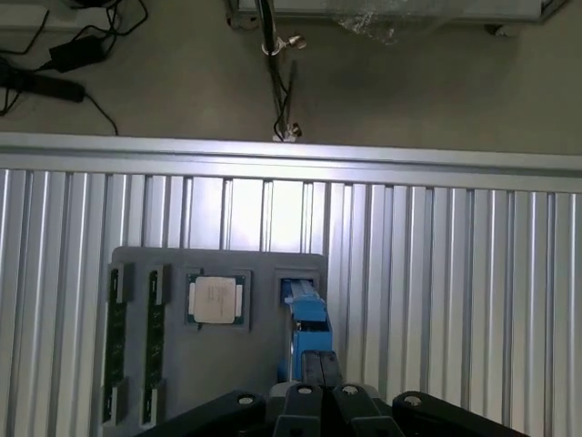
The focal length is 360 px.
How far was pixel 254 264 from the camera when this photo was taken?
34.1 cm

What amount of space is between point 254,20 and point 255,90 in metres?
0.227

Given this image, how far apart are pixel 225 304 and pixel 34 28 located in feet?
4.557

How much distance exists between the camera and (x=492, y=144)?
3.929 feet

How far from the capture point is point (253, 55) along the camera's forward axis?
1211 millimetres

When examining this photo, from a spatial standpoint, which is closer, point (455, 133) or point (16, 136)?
point (16, 136)

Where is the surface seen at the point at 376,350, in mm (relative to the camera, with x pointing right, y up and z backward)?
(83, -123, -343)

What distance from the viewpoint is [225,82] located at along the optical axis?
1207 millimetres

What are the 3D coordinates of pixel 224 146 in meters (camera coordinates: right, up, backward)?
(-0.065, 0.075, -0.352)

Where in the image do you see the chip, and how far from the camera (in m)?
(216, 301), 0.324 m

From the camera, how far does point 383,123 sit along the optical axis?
3.927ft

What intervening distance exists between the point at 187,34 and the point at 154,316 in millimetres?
1179

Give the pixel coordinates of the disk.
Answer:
(305, 314)

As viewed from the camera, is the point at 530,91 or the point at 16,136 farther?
the point at 530,91

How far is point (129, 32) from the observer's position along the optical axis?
121.6 centimetres

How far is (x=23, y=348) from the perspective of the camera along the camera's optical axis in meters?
0.345

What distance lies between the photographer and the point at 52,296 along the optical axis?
34.8 cm

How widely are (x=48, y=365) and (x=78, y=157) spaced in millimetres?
206
